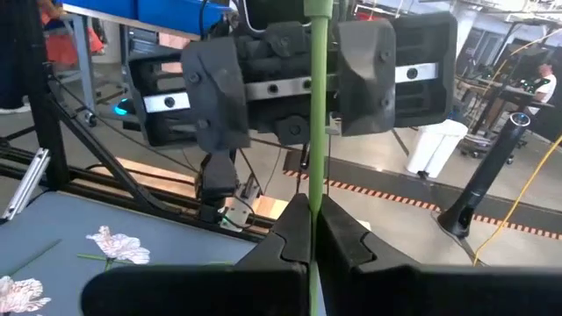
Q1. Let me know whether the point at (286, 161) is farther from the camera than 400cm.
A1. No.

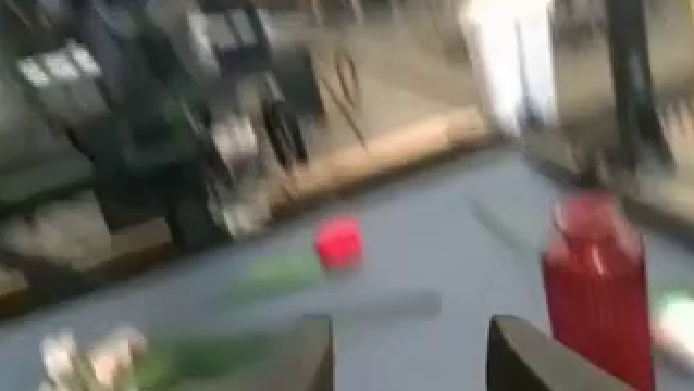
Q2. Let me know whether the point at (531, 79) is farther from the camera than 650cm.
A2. No.

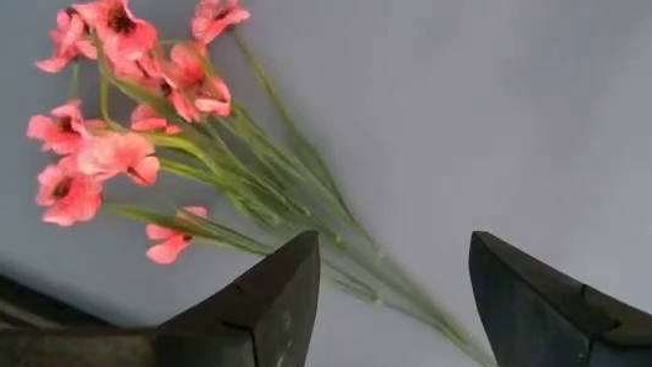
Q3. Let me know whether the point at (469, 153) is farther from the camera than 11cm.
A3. Yes.

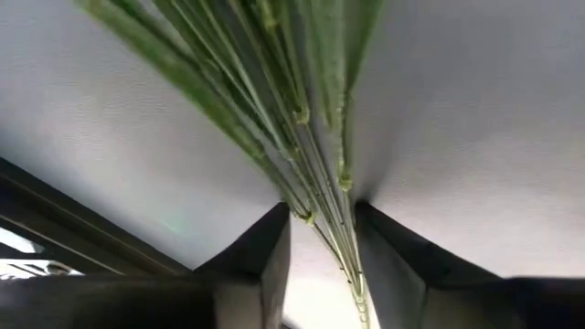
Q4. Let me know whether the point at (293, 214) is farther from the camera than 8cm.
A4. Yes.

